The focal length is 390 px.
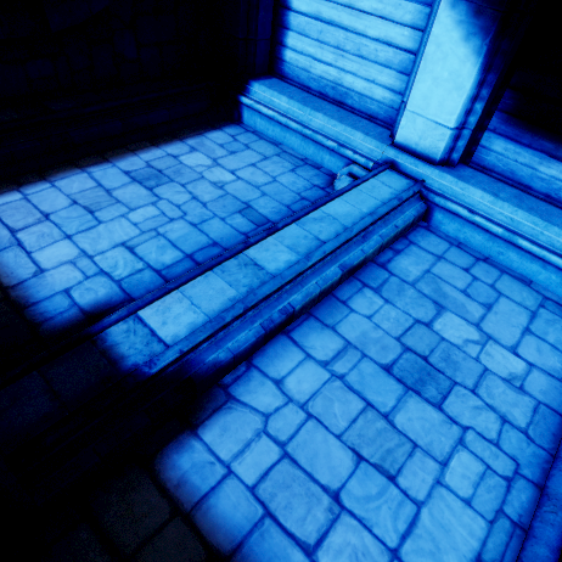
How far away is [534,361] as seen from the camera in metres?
3.29

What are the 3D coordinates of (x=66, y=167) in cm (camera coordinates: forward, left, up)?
(450, 244, 130)

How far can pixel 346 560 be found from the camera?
6.97 feet

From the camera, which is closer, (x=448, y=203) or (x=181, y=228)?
(x=181, y=228)

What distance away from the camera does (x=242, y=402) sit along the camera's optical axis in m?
2.72

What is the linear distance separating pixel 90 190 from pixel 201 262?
165 cm

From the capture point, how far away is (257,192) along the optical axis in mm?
4599

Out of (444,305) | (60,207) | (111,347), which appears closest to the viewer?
(111,347)

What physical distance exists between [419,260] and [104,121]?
4122mm

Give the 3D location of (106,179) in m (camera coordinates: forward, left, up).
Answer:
(4.43, 1.96, 1.14)

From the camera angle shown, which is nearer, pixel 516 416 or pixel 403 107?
pixel 516 416

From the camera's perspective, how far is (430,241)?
432cm

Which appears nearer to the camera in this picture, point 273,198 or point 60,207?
point 60,207

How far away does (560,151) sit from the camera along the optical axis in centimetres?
399

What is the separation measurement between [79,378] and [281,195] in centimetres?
306

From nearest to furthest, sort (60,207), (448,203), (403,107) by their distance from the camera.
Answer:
(60,207) < (448,203) < (403,107)

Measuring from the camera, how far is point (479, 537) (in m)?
2.28

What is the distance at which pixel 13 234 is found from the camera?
11.9ft

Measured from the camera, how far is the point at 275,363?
298cm

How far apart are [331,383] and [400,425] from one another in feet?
1.83

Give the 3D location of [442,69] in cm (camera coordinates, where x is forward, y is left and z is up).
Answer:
(394, -164, 215)

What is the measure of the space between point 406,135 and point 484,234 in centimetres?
144

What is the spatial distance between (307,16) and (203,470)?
555 centimetres
